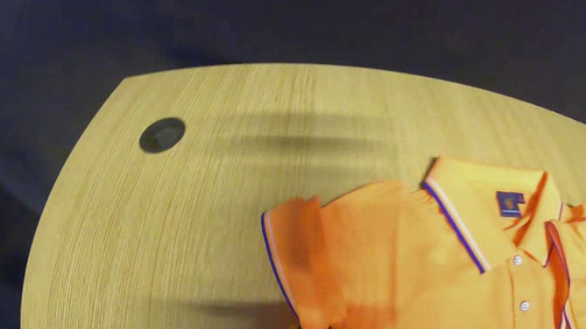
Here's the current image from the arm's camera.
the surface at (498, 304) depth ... 15.5 cm
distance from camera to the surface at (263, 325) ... 17.1 cm
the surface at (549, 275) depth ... 16.5 cm
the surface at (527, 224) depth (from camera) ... 19.6 cm
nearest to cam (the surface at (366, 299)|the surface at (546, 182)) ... the surface at (366, 299)
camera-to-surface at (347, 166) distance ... 26.0 cm
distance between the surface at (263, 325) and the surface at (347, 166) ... 17.3 cm
